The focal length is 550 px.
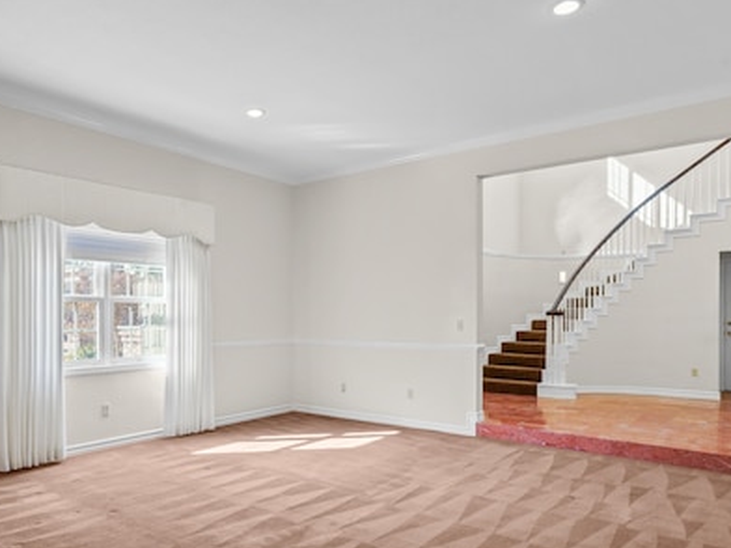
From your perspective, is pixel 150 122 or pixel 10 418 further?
pixel 150 122

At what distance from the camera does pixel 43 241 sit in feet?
14.1

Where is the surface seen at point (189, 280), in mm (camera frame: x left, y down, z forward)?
(1842, 72, 5565)

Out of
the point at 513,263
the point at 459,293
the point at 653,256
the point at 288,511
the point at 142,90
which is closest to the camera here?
the point at 288,511

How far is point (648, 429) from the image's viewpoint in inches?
221

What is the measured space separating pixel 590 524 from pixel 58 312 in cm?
419

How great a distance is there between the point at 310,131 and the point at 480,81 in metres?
1.70

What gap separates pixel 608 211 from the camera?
957 centimetres

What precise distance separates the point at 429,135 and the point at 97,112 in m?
3.13

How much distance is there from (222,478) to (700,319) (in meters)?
6.72

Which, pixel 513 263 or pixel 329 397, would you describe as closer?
pixel 329 397

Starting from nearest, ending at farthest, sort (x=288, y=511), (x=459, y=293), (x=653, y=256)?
(x=288, y=511)
(x=459, y=293)
(x=653, y=256)

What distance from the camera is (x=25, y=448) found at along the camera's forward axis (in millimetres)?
4066

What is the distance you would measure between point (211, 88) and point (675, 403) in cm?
663

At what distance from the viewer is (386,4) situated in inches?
131

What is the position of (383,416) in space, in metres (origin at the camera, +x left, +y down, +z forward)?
(-0.18, 1.65, 6.31)

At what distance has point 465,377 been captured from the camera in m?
5.82

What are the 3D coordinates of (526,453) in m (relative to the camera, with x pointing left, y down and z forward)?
(-1.41, 1.62, 5.04)

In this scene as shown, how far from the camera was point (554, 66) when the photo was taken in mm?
4253

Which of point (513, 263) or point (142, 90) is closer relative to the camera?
point (142, 90)

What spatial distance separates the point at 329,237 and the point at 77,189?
3092 millimetres

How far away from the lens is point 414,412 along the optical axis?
6113mm

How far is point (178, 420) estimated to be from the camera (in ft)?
17.4
